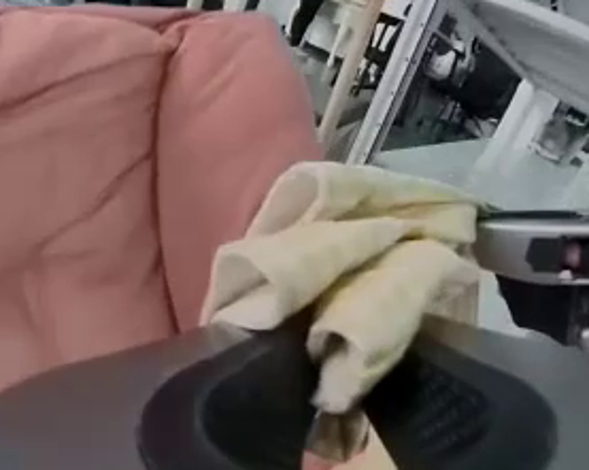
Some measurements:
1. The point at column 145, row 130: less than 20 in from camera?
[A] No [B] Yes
[B]
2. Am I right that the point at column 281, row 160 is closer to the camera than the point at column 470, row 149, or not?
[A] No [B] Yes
[B]
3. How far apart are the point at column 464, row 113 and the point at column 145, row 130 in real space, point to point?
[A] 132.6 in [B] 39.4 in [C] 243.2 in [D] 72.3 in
[A]
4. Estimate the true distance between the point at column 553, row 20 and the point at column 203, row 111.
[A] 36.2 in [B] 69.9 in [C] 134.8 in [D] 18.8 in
[D]
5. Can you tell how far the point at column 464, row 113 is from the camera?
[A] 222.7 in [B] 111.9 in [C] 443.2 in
[B]
